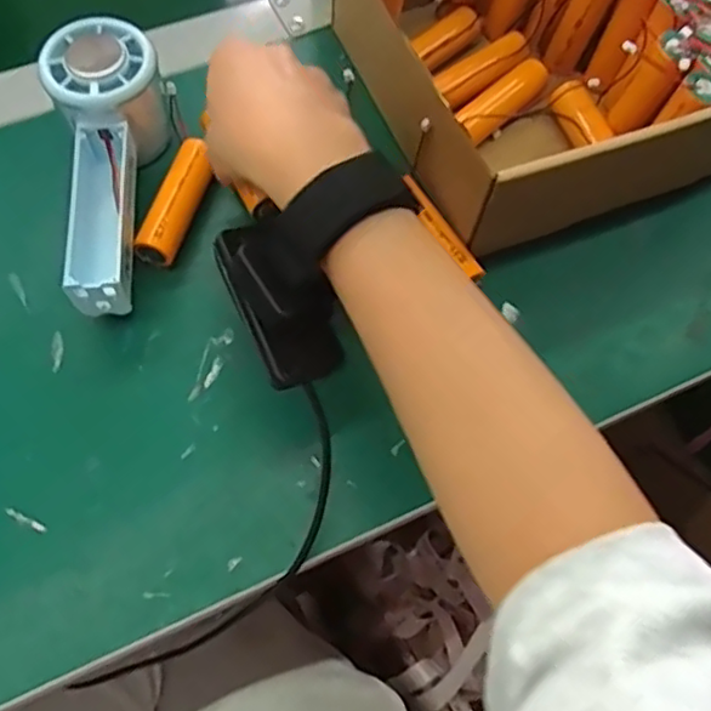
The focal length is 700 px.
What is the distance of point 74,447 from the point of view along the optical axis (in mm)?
334

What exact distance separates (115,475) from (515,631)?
7.93 inches

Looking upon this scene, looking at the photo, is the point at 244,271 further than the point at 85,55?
No

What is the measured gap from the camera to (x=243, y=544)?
1.051 ft

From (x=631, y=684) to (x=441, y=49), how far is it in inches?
14.24

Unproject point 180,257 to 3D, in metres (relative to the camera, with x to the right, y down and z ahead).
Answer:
(-0.096, -0.053, 0.378)

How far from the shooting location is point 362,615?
73.4 cm

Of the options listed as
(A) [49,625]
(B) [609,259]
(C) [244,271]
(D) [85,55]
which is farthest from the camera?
(B) [609,259]

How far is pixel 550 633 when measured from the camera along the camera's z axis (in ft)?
0.682

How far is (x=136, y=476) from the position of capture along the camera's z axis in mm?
333

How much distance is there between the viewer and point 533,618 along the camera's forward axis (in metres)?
0.213

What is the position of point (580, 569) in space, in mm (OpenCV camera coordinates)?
(67, 64, 210)

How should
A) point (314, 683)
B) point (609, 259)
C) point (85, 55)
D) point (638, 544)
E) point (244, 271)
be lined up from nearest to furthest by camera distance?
point (638, 544), point (244, 271), point (85, 55), point (609, 259), point (314, 683)

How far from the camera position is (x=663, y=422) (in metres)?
0.810

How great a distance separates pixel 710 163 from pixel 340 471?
27.5cm

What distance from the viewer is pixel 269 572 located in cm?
31.5

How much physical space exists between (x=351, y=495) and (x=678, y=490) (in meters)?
0.587

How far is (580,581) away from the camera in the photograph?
8.19 inches

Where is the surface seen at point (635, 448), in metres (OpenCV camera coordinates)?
(0.328, 0.109, 0.827)

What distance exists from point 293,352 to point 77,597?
15.0 centimetres

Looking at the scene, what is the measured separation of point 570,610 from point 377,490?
13.8 cm

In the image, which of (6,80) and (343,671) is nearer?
(6,80)

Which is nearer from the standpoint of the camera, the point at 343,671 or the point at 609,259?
the point at 609,259
